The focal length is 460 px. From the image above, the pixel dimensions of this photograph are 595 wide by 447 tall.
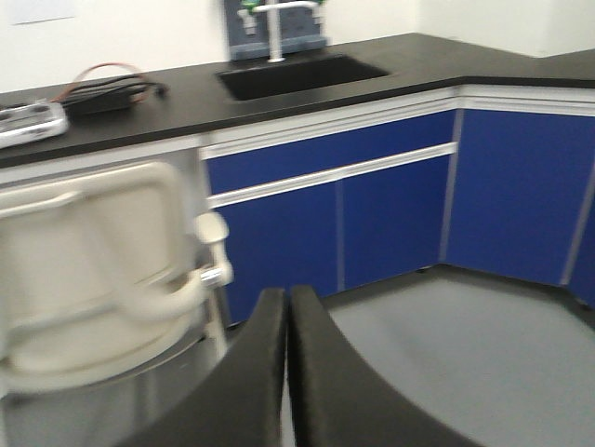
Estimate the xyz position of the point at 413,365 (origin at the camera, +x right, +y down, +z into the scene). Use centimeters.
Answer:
(37.1, 47.3, 134.4)

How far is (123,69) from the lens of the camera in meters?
1.668

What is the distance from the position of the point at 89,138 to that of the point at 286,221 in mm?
572

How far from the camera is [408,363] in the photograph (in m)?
1.352

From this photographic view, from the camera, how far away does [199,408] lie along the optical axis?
2.65 inches

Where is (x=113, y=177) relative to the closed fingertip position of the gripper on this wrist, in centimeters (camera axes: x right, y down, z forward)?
(-24.9, -6.7, 54.7)

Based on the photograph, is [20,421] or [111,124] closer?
[111,124]

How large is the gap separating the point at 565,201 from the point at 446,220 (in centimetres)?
34.8

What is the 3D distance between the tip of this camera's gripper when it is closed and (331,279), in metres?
1.416

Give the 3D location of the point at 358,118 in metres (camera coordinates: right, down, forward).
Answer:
(0.201, -0.233, 1.272)

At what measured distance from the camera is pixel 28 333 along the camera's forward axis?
80.3cm

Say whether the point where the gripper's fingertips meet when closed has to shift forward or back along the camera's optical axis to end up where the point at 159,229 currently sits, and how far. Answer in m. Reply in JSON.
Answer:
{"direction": "forward", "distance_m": 0.653}

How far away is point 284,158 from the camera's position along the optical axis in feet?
4.118

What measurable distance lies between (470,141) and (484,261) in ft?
1.429

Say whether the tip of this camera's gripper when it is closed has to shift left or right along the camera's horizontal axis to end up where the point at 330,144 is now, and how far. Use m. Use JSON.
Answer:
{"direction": "right", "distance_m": 0.124}

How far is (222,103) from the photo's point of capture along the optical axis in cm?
125.6

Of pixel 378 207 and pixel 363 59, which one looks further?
pixel 363 59

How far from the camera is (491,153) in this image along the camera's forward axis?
4.536ft

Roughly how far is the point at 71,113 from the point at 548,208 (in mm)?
1387

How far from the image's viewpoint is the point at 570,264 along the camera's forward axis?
142.0 centimetres

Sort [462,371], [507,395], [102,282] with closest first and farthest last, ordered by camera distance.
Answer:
[102,282] → [507,395] → [462,371]

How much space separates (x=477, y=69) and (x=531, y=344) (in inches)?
32.61

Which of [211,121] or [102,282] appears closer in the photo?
[102,282]

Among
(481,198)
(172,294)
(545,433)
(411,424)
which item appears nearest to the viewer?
(411,424)

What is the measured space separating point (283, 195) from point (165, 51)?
78.8cm

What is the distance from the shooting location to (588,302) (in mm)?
1388

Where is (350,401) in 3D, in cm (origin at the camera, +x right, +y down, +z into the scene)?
(1.0, 2.9, 6.8)
